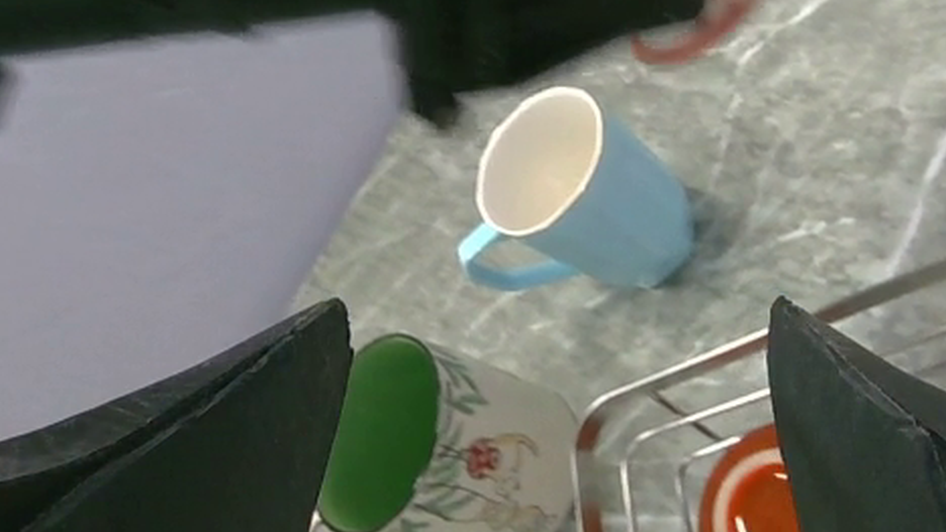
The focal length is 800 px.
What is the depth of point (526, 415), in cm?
42.4
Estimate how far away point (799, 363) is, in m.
0.126
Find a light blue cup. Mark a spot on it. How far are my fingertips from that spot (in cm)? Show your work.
Where the fingertips would meet: pixel (552, 321), depth: about 14.9 cm
Light blue cup: pixel (617, 227), depth: about 40.1 cm
Forward = object depth - fingertip depth = 40.1 - 14.9 = 25.2 cm
Right of the fingertips: about 2.4 cm
Down from the fingertips: about -1.6 cm
Total distance = sqrt(forward^2 + right^2 + down^2) = sqrt(25.2^2 + 2.4^2 + (-1.6)^2) = 25.4 cm
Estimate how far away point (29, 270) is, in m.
0.587
